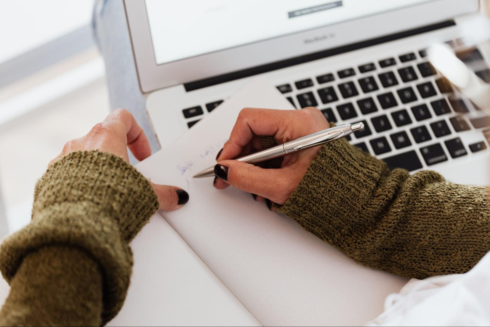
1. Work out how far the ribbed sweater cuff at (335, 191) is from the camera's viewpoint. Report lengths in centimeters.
About 38.0 cm.
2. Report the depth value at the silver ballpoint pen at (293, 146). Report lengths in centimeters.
About 37.9 cm.
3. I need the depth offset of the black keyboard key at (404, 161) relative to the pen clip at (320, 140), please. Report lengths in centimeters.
About 7.7 cm.
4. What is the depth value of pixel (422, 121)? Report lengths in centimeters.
About 47.0 cm.
